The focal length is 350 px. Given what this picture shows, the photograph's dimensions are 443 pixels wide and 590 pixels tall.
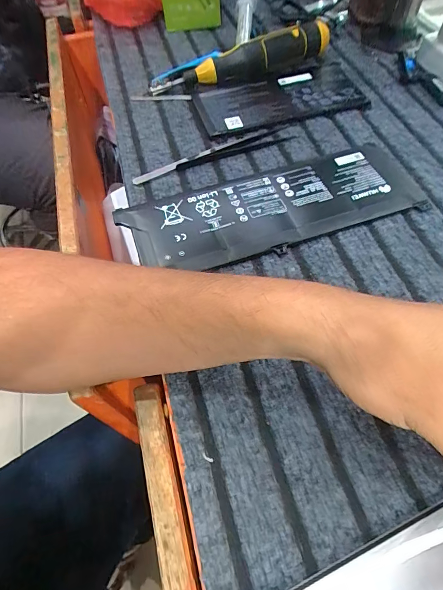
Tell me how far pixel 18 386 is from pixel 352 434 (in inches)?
8.31

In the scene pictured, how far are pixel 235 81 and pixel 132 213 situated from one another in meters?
0.227

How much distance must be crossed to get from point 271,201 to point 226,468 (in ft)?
0.722

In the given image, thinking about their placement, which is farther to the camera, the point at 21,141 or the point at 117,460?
the point at 21,141

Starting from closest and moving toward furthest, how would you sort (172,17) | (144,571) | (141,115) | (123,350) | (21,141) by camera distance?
(123,350) → (141,115) → (172,17) → (21,141) → (144,571)

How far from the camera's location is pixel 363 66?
434 mm

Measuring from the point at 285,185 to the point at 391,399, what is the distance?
0.224 metres

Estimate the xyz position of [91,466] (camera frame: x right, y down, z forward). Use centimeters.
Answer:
(-15.6, 20.5, 41.9)

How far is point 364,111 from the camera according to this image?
384 mm

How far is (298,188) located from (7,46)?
0.775 meters

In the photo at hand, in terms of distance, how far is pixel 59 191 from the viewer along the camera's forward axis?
0.339m

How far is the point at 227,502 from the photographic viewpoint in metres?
0.201

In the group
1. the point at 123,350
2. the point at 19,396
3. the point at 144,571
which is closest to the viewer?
the point at 123,350

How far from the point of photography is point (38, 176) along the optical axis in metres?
0.632

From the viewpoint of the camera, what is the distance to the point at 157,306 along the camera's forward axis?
0.188 m

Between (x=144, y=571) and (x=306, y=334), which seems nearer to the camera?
(x=306, y=334)

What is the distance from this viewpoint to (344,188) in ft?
1.057

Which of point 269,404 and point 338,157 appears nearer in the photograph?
point 269,404

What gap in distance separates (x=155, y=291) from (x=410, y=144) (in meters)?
0.321

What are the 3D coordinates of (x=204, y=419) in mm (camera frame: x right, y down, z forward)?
(-11, 80, 226)

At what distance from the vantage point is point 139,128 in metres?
0.382

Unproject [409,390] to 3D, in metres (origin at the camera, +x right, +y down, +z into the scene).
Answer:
(0.084, 0.043, 0.157)

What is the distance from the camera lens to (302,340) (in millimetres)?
168
